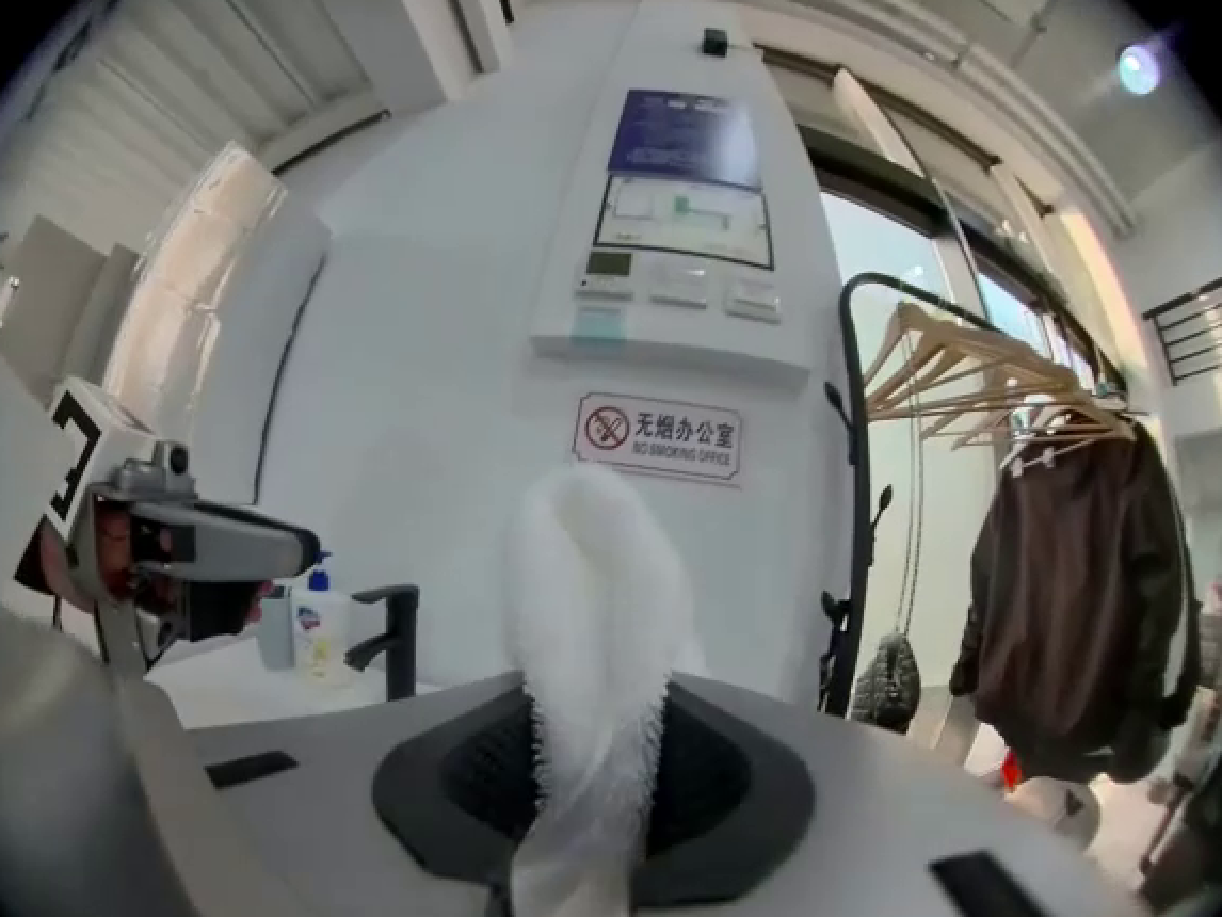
Q: If I'm looking through this camera, how far away is the wall panel? Measure in centimeters. Reply in plain English.
A: Its depth is about 43.3 cm.
Q: Estimate the physical length of the wall sign from the picture. Measure in centimeters. Reply in plain English.
A: That's around 24.8 cm.
